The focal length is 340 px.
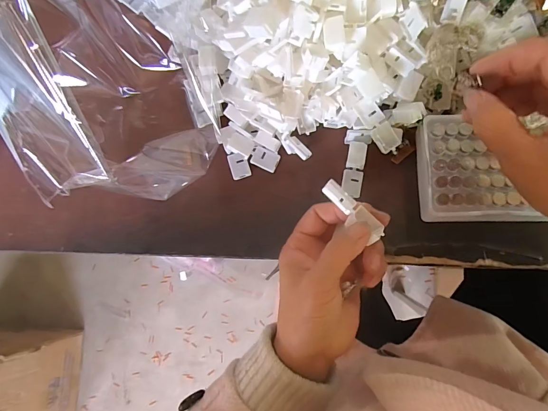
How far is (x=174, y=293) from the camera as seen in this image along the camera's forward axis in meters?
1.068

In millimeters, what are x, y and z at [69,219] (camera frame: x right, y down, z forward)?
(-211, 15, 353)

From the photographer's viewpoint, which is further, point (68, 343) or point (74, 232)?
point (68, 343)

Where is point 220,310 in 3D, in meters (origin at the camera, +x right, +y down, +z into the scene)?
(-0.165, 0.320, 1.044)

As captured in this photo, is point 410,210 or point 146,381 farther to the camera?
point 146,381

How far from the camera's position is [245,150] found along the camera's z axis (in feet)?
1.148

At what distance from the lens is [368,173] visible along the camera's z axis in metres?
0.344

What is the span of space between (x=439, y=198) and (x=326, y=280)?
0.452 feet

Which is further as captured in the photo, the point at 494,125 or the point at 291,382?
the point at 291,382

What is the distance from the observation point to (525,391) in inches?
13.29

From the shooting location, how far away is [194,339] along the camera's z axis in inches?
41.12

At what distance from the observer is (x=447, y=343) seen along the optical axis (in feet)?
1.257

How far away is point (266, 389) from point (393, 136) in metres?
0.246

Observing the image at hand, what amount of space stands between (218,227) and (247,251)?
0.132ft

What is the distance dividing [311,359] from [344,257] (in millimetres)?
83

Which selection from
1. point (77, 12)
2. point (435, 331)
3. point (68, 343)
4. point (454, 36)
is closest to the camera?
point (454, 36)

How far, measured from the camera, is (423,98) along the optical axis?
1.118ft

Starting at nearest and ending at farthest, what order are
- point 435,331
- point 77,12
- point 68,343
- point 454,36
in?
point 454,36 < point 77,12 < point 435,331 < point 68,343

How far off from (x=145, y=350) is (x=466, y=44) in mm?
1108

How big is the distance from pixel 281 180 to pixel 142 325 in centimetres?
91.5

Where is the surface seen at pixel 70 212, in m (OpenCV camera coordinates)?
(-0.210, 0.007, 0.352)

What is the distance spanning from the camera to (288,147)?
34.0cm

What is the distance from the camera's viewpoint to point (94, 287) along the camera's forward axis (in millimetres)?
1098
